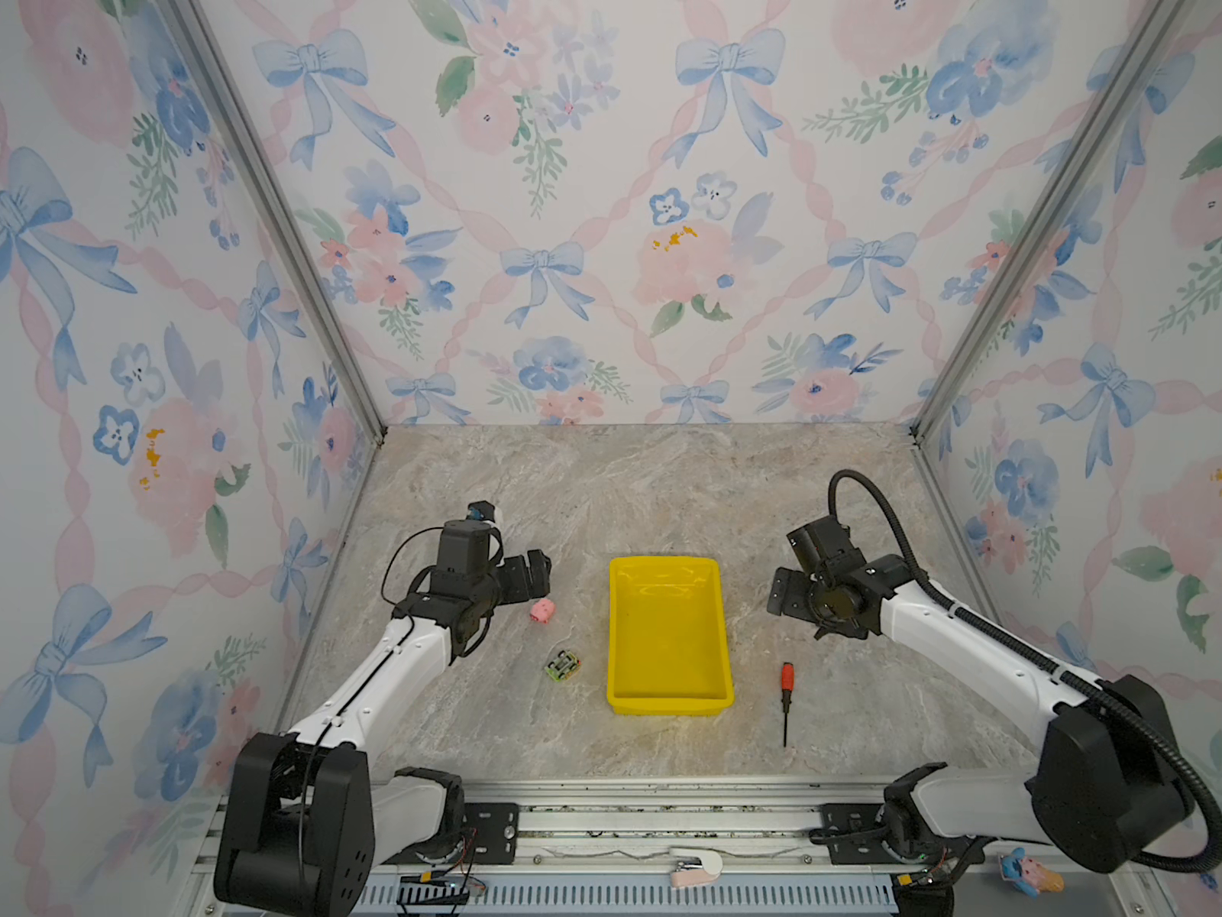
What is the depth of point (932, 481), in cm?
117.7
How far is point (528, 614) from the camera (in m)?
0.944
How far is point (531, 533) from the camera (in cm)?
106.1
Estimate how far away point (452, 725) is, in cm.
84.9
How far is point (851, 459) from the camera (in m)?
1.174
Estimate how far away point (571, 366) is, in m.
1.146
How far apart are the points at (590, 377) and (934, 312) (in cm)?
65.2
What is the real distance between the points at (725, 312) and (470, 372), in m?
0.511
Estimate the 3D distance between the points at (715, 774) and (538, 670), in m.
0.302
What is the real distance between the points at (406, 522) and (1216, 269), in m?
1.203
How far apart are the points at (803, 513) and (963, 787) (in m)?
0.576
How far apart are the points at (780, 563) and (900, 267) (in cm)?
54.9
